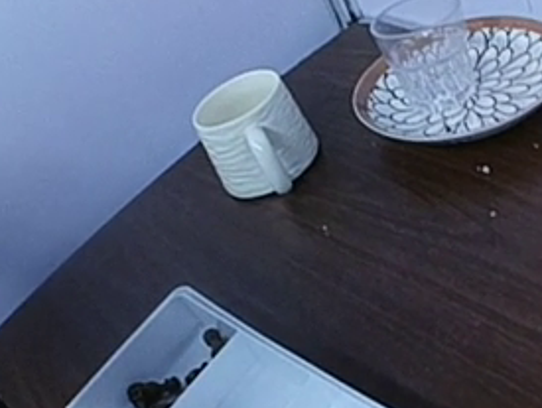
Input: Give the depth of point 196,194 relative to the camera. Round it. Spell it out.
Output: Seventy centimetres
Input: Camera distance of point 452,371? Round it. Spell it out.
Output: Forty centimetres
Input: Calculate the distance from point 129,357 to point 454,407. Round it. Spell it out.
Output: Twenty-five centimetres
